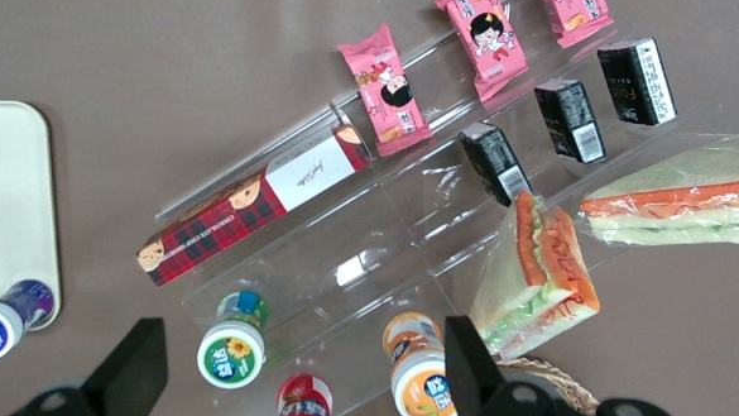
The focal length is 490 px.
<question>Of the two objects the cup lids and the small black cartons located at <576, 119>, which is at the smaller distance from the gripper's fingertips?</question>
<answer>the cup lids</answer>
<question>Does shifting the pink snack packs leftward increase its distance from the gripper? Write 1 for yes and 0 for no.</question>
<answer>0</answer>
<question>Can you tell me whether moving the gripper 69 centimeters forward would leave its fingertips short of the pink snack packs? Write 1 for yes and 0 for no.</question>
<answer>0</answer>
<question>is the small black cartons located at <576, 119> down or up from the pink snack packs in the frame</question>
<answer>down</answer>
